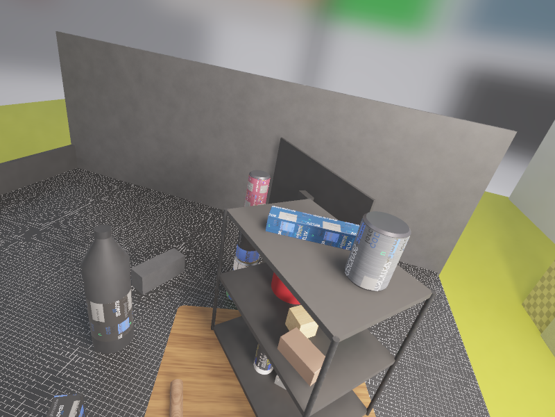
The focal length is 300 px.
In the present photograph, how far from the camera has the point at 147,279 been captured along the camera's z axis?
850 mm

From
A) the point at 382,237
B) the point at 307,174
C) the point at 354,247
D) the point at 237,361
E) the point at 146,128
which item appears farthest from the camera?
the point at 146,128

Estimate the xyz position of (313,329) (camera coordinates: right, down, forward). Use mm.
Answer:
(70, 237, 593)

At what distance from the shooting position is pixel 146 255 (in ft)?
3.309

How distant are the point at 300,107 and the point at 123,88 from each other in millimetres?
743

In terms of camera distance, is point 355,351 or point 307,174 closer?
point 355,351

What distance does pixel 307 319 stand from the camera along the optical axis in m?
0.582

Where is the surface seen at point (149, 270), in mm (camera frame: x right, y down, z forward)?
(-364, 175, 862)

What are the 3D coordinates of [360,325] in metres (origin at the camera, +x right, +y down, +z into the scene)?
(0.114, 0.161, 0.417)

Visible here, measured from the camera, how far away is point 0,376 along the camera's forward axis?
0.612m

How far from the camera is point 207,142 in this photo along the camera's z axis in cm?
125.1

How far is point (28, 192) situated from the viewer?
3.984 ft

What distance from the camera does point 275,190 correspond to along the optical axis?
1.207 meters

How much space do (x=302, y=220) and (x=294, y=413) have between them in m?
0.413

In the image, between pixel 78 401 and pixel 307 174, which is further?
pixel 307 174

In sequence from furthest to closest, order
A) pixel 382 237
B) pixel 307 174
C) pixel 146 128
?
pixel 146 128 → pixel 307 174 → pixel 382 237

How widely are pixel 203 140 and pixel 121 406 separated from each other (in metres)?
0.936

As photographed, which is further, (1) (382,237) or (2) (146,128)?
(2) (146,128)

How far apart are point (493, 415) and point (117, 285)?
1.761 metres

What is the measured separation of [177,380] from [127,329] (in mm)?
167

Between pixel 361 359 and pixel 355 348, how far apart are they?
0.024 metres

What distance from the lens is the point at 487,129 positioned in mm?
986

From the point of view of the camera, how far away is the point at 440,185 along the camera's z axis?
109.4cm
